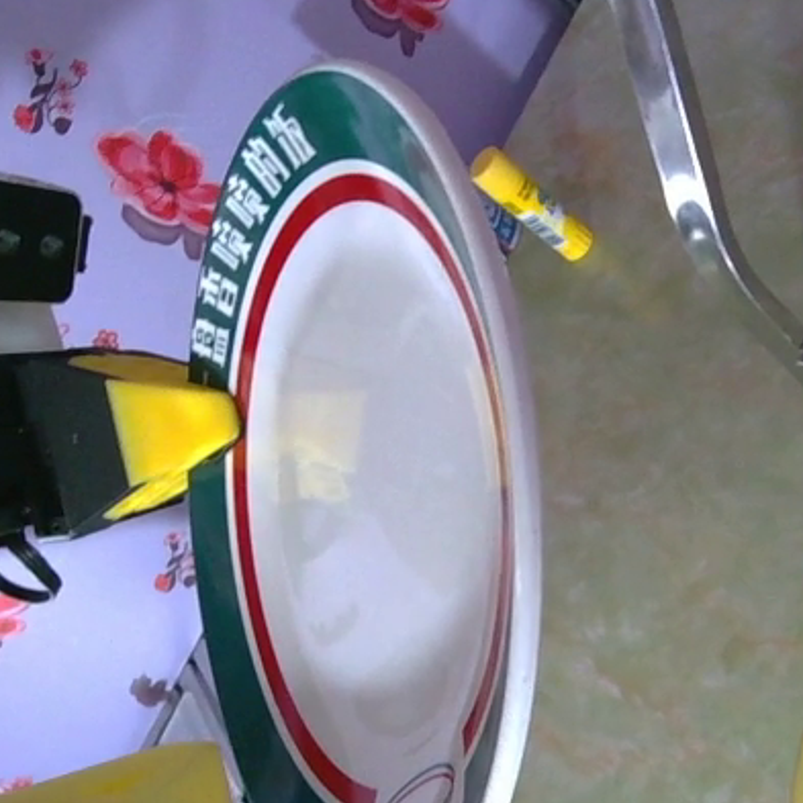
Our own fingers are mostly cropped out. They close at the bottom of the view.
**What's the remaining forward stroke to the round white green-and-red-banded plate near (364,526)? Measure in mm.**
Looks like 124mm.

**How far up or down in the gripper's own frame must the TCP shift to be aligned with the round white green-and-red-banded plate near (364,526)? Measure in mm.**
The gripper should go 37mm down.

